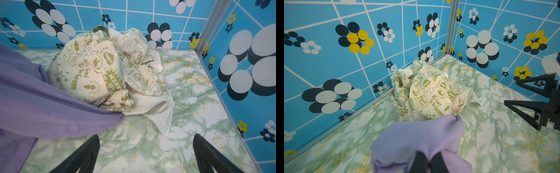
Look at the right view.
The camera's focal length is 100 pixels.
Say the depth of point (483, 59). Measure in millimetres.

About 649 millimetres.

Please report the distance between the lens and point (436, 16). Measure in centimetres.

About 56.8 centimetres.

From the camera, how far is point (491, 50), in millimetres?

About 591 millimetres.

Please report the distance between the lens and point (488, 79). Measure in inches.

About 23.7 inches.

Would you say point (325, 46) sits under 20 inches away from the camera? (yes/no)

Yes.

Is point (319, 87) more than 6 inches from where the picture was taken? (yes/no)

Yes.

